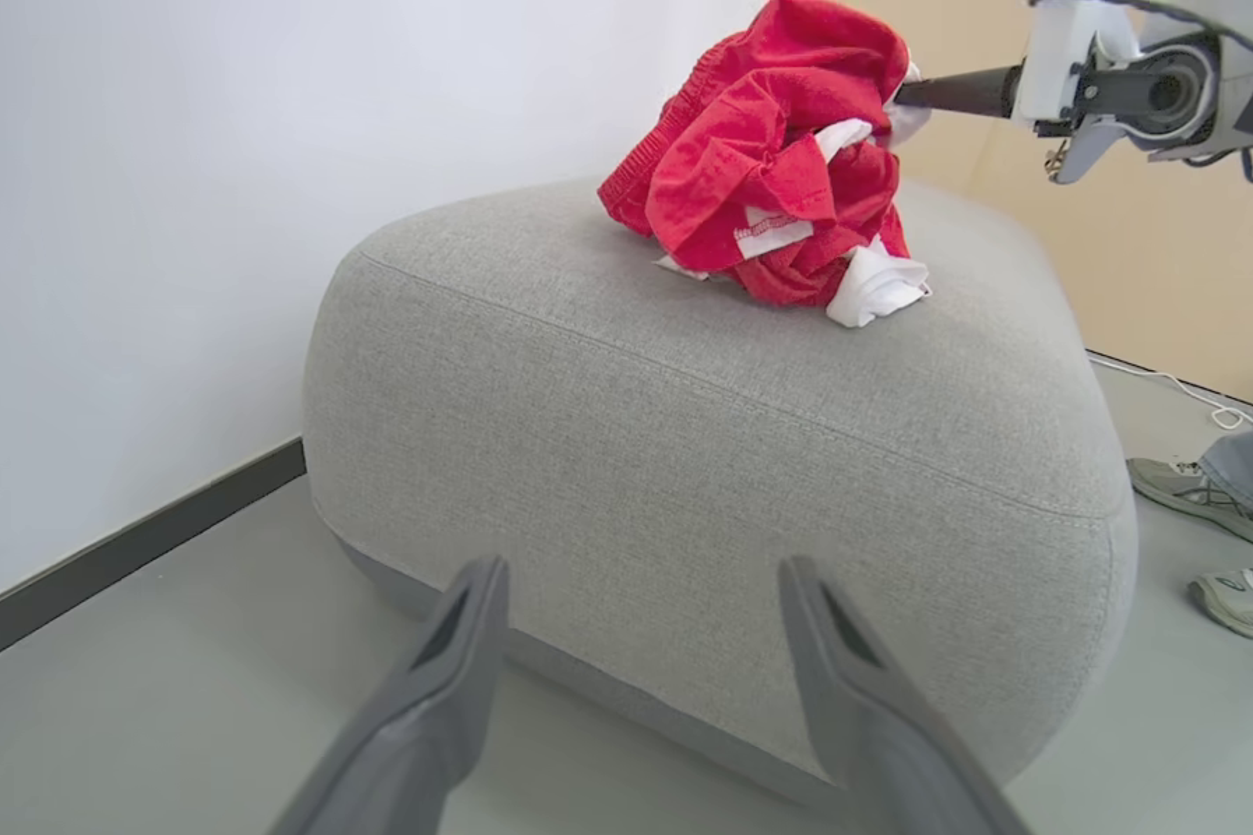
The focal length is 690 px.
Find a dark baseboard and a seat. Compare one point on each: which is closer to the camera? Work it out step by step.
Dark baseboard: at (31, 596), depth: about 50.3 cm
Seat: at (713, 458), depth: about 36.3 cm
Compare the depths: 36.3 < 50.3
Closer to the camera: seat
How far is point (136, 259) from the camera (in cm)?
48.9
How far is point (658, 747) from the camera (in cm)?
53.0
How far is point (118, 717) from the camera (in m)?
0.469
